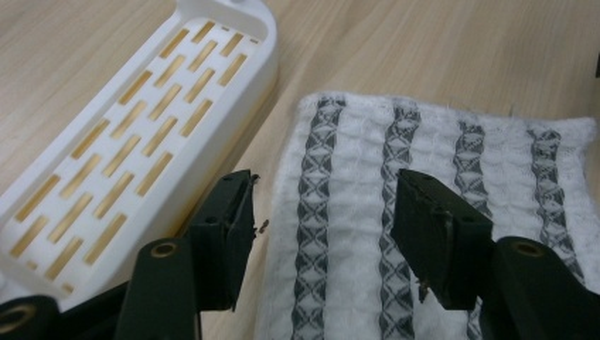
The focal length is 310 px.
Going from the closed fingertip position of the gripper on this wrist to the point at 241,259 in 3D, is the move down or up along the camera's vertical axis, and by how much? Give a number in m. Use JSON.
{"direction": "down", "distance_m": 0.018}

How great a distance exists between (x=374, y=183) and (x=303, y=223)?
0.115ft

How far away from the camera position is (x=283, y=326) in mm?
120

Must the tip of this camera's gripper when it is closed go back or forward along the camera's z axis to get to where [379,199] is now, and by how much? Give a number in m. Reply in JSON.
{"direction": "forward", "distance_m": 0.020}

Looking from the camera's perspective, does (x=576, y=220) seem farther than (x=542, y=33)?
No

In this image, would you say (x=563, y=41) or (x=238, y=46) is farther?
(x=563, y=41)

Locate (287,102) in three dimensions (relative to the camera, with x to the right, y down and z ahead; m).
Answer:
(-0.005, -0.034, 0.159)

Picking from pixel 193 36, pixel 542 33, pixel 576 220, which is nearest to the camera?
pixel 576 220

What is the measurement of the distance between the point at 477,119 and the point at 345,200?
0.255ft

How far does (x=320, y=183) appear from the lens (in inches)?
5.28

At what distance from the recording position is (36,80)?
0.533 ft

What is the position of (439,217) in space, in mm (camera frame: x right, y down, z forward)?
(34, 12, 73)

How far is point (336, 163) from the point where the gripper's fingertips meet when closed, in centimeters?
2.5

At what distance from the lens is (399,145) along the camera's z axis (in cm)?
13.7

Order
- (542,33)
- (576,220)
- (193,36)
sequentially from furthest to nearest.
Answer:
1. (542,33)
2. (193,36)
3. (576,220)

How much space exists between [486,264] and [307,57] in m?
0.14

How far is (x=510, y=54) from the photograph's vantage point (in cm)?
17.3

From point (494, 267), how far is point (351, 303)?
0.234 feet

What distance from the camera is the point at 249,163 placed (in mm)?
146

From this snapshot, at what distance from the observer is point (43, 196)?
126 millimetres

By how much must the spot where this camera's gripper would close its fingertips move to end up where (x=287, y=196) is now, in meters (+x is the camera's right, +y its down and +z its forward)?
(-0.015, 0.005, 0.024)

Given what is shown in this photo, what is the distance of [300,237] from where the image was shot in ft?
0.43

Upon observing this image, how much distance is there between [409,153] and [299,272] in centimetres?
7.1

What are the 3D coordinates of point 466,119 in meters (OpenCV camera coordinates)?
(0.081, -0.024, 0.147)

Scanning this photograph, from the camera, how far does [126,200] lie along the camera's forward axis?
125 mm

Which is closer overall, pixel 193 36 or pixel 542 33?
pixel 193 36

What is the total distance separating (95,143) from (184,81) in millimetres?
49
